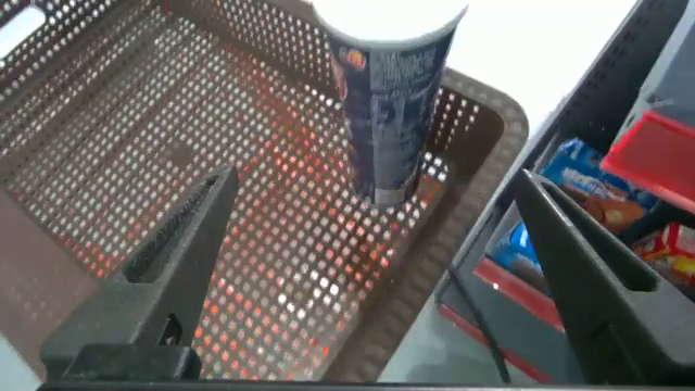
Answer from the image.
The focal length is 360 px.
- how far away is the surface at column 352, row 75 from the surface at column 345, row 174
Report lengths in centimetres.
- I'd say 19.2 centimetres.
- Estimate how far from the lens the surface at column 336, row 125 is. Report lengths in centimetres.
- Somewhere near 36.8 centimetres.
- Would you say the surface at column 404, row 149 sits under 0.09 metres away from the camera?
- no
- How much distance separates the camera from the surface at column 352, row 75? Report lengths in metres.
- It's about 0.161 metres away.
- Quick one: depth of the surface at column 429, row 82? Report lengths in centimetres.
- Approximately 16.6 centimetres.
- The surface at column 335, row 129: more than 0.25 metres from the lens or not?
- yes
